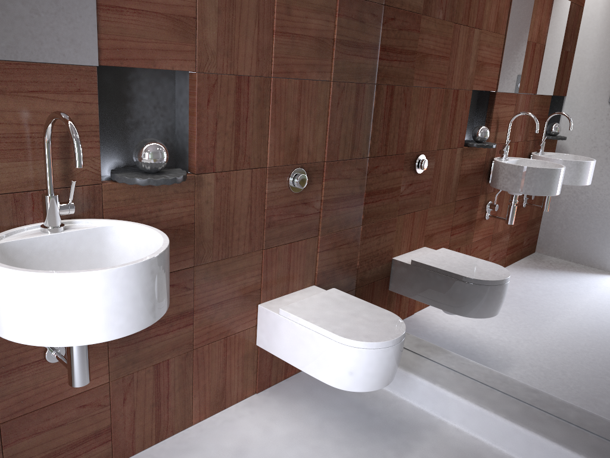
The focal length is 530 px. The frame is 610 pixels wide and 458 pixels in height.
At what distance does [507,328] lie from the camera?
6.71 feet

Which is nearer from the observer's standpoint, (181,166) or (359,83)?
(181,166)

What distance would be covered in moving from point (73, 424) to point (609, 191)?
185 centimetres

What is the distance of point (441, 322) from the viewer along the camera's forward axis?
2244 millimetres

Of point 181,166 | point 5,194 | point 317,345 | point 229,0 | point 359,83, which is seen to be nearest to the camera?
point 5,194

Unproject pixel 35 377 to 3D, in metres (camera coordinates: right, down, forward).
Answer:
(-0.76, 0.42, 1.48)

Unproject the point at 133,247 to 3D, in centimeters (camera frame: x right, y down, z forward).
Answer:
(-47, 5, 145)

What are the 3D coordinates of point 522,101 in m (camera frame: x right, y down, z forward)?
(0.77, -0.45, 1.87)

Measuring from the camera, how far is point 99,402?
5.43 feet

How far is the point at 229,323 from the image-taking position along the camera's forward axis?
1987 mm

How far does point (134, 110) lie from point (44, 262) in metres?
0.56

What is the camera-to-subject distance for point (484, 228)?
2048mm

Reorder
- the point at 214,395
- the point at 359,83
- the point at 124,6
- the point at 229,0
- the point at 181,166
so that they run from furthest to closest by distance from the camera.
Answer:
1. the point at 359,83
2. the point at 214,395
3. the point at 181,166
4. the point at 229,0
5. the point at 124,6

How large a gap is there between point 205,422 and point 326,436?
458 millimetres

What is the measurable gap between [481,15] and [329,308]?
47.9 inches

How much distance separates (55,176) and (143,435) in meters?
0.95

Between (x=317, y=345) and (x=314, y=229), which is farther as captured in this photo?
(x=314, y=229)

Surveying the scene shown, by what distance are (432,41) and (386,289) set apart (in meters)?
1.08

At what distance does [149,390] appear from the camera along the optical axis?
179 cm

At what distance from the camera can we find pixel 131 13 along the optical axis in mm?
1436

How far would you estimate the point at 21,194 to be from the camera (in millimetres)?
1338

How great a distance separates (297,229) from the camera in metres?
2.14

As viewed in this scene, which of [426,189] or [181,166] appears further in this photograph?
[426,189]
